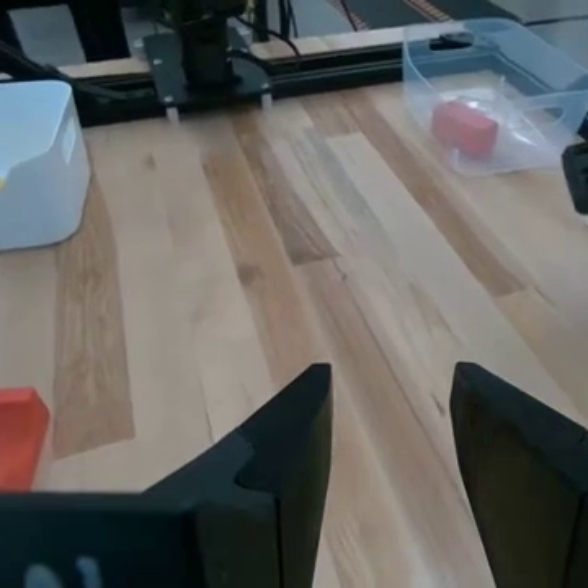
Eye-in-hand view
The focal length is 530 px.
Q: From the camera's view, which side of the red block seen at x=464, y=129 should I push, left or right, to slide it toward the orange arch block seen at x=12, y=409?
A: right
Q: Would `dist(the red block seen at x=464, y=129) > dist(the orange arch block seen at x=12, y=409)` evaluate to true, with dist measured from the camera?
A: yes
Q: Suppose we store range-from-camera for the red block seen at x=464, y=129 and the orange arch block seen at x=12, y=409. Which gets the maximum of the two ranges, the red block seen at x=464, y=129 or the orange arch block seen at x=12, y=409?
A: the red block
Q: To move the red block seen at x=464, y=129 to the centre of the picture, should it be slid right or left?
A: left
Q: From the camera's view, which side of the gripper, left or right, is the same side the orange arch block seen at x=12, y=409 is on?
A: left
